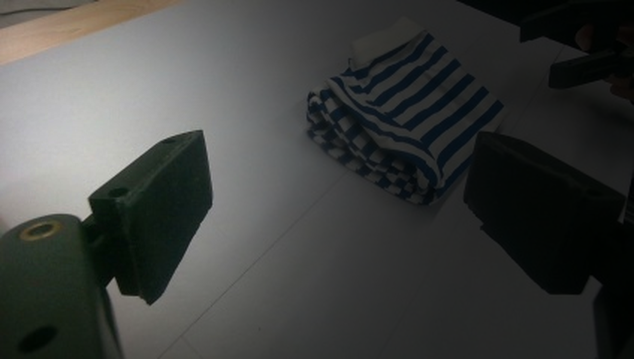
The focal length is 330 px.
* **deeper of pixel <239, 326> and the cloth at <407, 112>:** The cloth at <407, 112>.
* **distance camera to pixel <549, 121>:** 338 mm.
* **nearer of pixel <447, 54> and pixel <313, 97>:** Pixel <313, 97>.
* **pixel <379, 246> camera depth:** 227 mm.
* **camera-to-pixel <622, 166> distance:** 310 mm.
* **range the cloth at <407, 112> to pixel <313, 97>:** 81 mm.
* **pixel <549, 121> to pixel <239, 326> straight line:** 357 mm.
